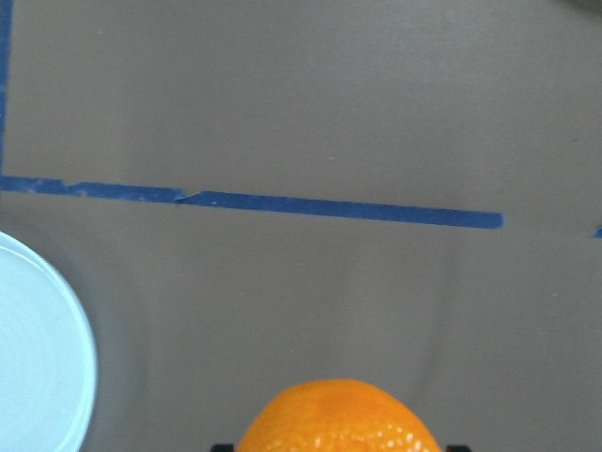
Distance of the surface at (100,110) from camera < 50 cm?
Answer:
yes
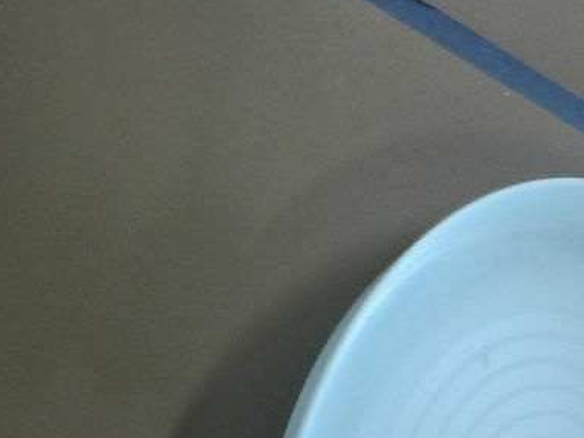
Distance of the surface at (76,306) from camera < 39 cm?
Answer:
yes
